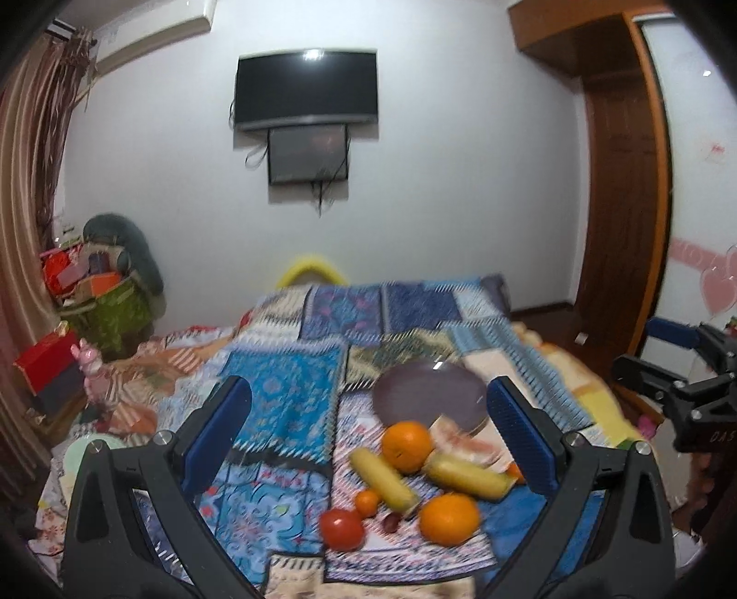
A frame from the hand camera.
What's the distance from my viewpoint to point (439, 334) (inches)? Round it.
approx. 26in

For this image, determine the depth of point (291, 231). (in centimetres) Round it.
approx. 141cm

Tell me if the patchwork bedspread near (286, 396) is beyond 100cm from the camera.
no

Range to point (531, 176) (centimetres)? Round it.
approx. 158cm

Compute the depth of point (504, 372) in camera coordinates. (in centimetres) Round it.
approx. 49cm

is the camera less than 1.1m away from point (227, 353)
yes

